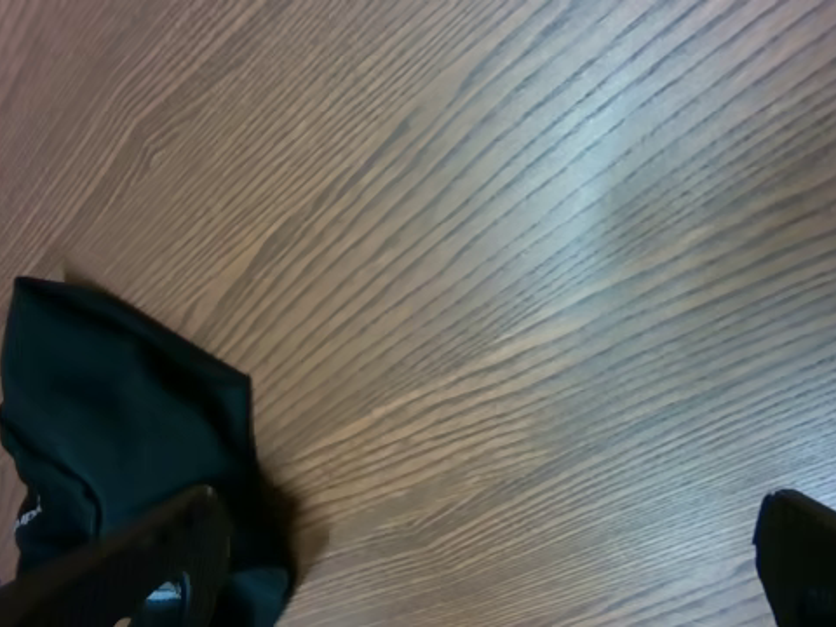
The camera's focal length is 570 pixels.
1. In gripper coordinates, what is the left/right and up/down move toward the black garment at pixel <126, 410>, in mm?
Shift 253 millimetres left and 151 millimetres down.
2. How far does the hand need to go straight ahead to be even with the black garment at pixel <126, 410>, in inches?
9.8 inches along the approach axis.
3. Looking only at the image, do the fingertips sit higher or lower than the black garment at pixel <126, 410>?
The fingertips are lower in the image.
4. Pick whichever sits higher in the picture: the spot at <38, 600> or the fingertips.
The fingertips are higher in the picture.
